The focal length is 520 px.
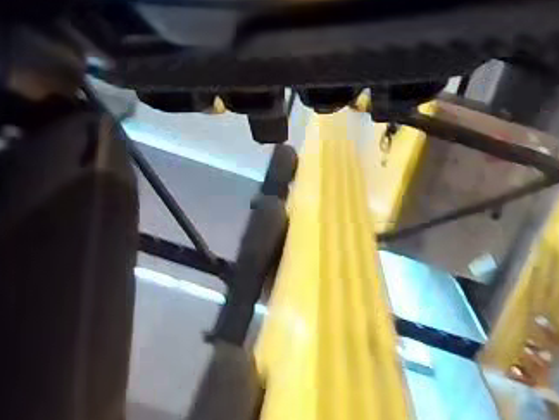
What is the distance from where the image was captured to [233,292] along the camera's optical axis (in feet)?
2.06

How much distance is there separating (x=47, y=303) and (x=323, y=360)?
0.607 ft

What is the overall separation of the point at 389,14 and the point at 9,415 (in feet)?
0.18

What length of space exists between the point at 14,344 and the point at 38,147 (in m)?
0.02

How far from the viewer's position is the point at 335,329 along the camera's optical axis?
244 mm

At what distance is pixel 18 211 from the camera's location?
49 millimetres

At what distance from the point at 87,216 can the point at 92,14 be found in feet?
0.07

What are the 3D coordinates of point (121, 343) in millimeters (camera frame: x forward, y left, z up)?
(68, 21, -18)

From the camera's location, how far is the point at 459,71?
61 millimetres

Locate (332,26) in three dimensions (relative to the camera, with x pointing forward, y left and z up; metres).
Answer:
(0.049, -0.005, 0.017)

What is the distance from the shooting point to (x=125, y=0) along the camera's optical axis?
46 millimetres

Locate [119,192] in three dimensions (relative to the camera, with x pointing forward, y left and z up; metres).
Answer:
(0.064, 0.020, 0.002)

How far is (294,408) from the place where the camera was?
23.3cm

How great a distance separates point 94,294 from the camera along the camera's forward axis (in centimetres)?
6.0

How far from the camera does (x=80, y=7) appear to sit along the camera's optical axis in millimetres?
47

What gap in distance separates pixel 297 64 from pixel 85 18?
2.2 centimetres

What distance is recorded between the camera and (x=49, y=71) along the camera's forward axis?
51 mm
